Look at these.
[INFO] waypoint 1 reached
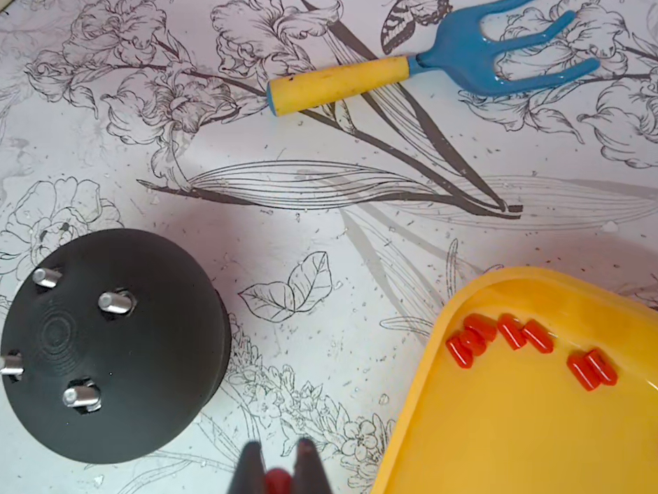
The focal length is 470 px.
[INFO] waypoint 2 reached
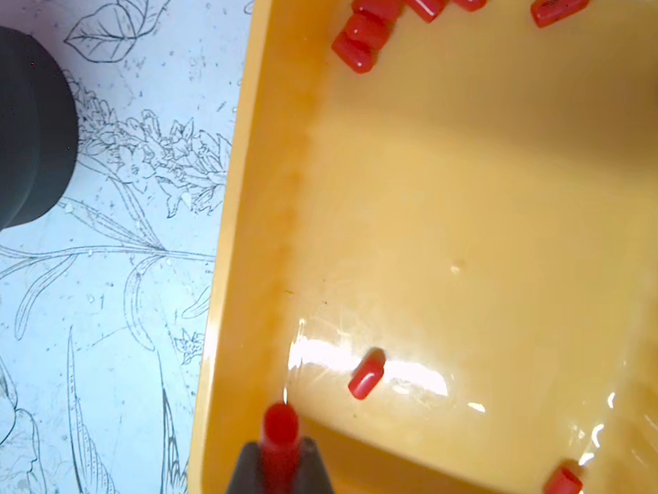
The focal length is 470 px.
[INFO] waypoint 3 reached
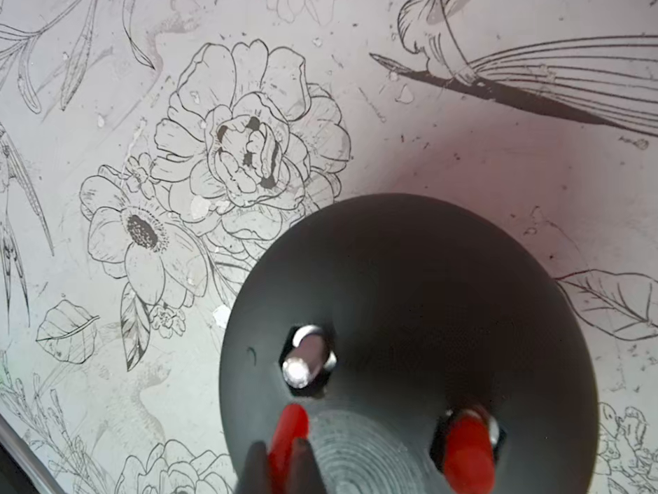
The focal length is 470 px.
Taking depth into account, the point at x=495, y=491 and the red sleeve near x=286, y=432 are 0.051 metres apart.
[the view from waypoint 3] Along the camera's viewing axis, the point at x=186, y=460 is 0.285 metres out.
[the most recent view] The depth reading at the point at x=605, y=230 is 0.201 metres.
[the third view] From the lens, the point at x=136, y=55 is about 0.245 metres away.
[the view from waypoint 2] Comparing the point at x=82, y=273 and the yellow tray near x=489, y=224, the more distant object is the point at x=82, y=273.
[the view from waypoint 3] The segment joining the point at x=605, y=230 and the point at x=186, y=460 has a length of 0.245 metres.
